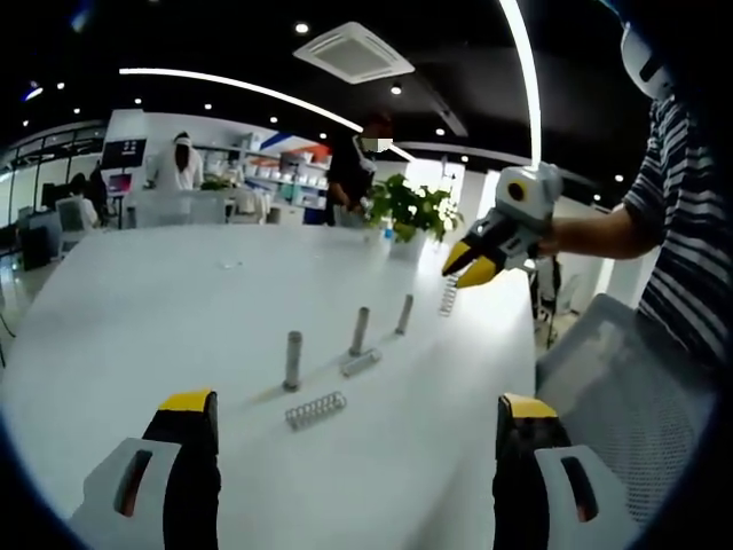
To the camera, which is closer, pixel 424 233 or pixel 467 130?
pixel 424 233

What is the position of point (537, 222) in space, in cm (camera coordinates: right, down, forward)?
(20.5, -7.2, 22.3)

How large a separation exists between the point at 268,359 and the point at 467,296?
542 millimetres

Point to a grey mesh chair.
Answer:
(641, 379)

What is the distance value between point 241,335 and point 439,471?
0.831ft

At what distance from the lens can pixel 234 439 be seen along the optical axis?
0.13 m

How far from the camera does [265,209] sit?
265.9 cm

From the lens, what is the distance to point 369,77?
2.08 meters

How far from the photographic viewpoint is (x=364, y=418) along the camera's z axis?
18.8cm

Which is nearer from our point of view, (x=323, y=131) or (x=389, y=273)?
(x=389, y=273)

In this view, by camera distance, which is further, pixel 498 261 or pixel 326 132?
pixel 326 132

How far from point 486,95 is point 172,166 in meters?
3.93

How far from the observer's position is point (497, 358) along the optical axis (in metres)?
0.32

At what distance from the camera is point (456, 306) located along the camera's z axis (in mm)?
517

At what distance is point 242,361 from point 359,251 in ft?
2.37

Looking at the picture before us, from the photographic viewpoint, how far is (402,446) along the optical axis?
0.535 ft

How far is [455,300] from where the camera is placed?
0.56 meters

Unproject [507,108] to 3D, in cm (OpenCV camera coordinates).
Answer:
(216.5, -262.7, 239.3)
